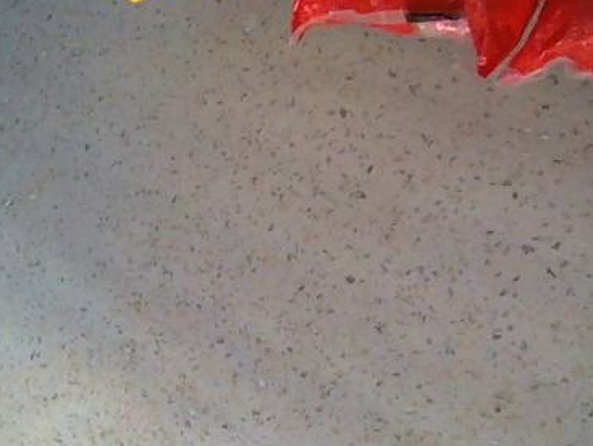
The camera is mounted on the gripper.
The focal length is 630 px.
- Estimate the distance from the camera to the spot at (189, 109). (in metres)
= 0.33
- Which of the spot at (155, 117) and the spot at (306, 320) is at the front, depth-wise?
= spot at (306, 320)
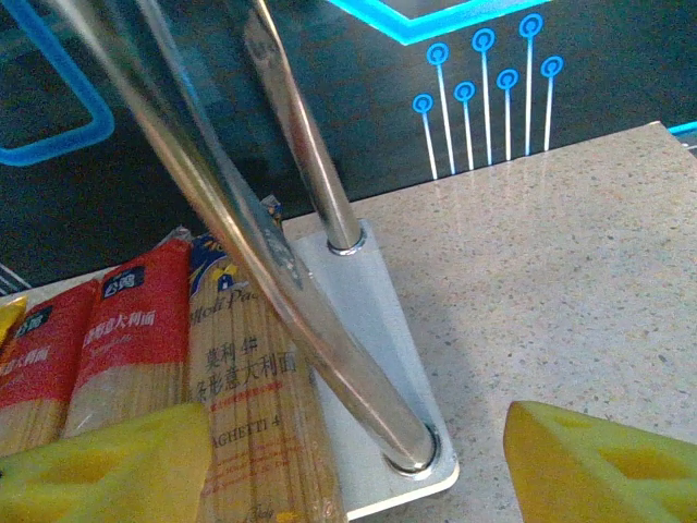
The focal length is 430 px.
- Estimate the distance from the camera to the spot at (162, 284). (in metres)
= 0.30
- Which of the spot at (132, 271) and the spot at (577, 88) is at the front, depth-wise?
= spot at (132, 271)
